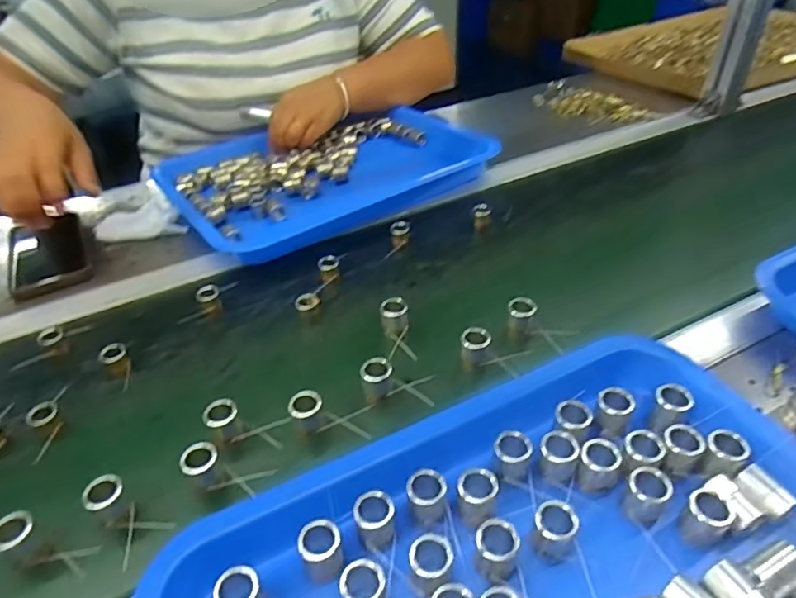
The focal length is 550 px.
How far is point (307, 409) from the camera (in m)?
0.387
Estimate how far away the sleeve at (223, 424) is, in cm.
39.2
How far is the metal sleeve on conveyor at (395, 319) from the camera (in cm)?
47.4
